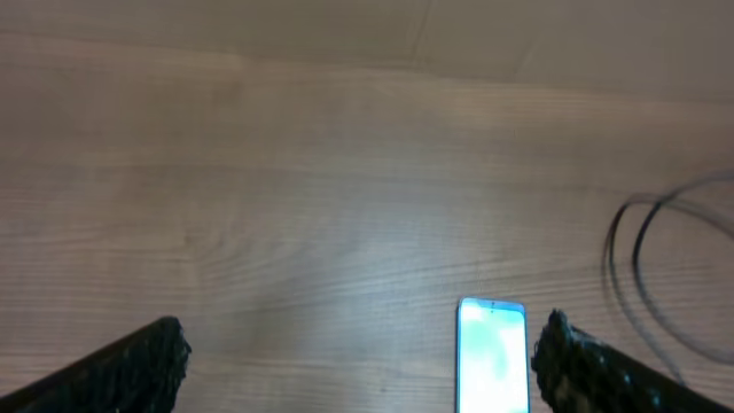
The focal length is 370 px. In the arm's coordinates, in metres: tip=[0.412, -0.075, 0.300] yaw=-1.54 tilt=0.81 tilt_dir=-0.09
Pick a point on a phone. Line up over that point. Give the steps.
Phone: pixel (490, 319)
Where the gripper would land: (326, 341)
Gap right in the image ≈ 0.176 m
Gap up in the image ≈ 0.025 m
Image right, in the arm's axes = (cos(yaw), sin(yaw)) = (cos(-1.54), sin(-1.54)) = (0.031, -1.000)
Image up, in the arm's axes = (-sin(yaw), cos(yaw)) = (1.000, 0.031)
Move = gap right × image right + gap up × image up = 0.176 × (0.031, -1.000) + 0.025 × (1.000, 0.031) = (0.030, -0.175) m
New position = tip + move = (0.412, -0.075) + (0.030, -0.175) = (0.442, -0.250) m
Length of the move = √(0.030² + (-0.175)²) = 0.178 m
Lined up already (within 0.02 m)? 0.178 ≥ 0.02, so no
